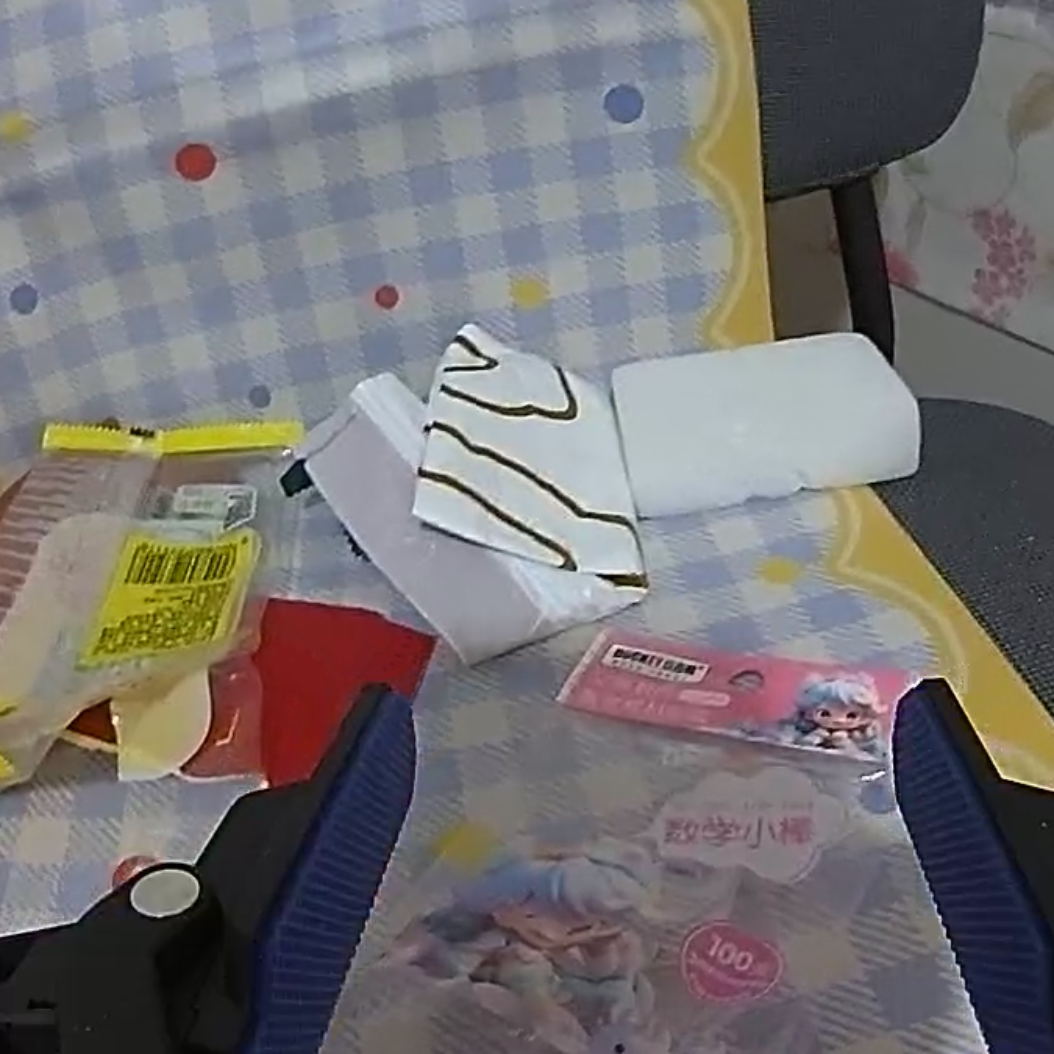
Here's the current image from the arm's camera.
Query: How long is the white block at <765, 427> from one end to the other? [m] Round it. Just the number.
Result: 0.10
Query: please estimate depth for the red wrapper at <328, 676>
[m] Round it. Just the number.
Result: 0.26
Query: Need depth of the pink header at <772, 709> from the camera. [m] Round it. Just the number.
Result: 0.25
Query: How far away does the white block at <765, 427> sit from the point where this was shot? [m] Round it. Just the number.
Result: 0.33
